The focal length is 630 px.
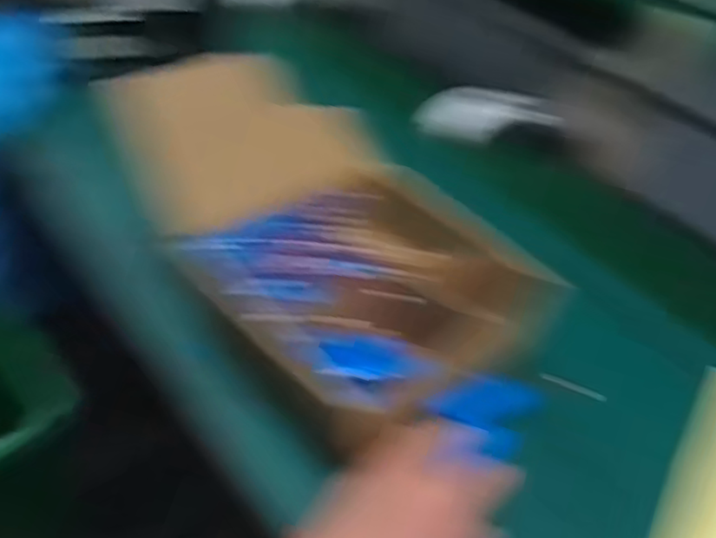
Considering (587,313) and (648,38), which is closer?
(587,313)

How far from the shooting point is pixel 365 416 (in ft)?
1.31

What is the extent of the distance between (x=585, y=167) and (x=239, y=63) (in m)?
0.90

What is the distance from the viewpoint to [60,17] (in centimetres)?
70.4

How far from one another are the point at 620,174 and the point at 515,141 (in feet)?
0.69

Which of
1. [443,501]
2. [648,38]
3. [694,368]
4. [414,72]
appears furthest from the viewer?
[414,72]

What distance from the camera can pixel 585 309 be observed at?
57.1cm

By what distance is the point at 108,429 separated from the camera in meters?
1.15

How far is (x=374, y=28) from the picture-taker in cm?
128.1

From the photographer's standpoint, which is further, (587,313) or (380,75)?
(380,75)

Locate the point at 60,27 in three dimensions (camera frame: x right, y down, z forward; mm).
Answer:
(-343, -279, 718)

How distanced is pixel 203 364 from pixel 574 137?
1.00m

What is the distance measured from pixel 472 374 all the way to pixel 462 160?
3.076ft

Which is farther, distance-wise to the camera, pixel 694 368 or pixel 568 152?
pixel 568 152

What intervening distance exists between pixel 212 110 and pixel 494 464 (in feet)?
1.17

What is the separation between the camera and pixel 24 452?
0.60m

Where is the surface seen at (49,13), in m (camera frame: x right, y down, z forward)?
(-0.345, -0.287, 0.698)

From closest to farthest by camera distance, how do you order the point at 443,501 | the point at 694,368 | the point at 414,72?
the point at 443,501 → the point at 694,368 → the point at 414,72

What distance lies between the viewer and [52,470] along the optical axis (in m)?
1.09

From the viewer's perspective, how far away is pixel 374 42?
51.34 inches

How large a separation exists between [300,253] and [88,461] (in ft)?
2.86

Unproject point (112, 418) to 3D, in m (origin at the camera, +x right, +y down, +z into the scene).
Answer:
(-0.453, 0.276, 1.153)

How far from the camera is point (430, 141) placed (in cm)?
132.9
